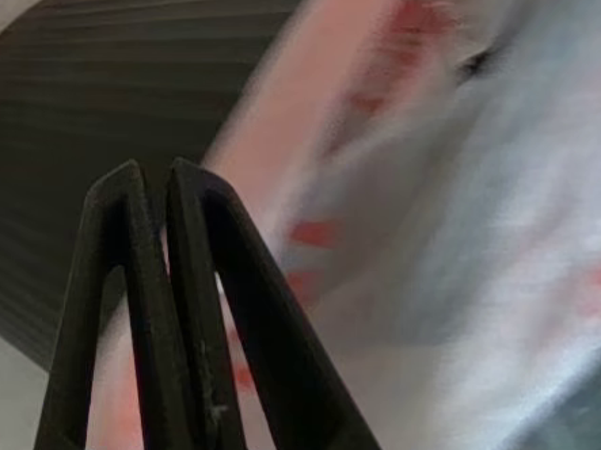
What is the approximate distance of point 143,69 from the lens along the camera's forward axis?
0.29m

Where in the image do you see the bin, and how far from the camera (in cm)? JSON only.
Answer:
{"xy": [59, 136], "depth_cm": 30.3}

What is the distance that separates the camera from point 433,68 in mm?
175

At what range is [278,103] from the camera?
7.09 inches

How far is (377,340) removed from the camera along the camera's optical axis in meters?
0.17

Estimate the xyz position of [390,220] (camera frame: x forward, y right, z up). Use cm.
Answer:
(17.9, 1.6, 0.1)

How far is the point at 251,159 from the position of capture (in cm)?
17.8

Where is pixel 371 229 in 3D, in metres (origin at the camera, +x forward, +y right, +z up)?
(0.178, 0.012, -0.001)

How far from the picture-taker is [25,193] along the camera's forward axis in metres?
0.31

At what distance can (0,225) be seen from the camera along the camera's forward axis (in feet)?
1.08

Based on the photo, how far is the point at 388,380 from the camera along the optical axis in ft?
0.55

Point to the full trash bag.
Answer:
[508,176]
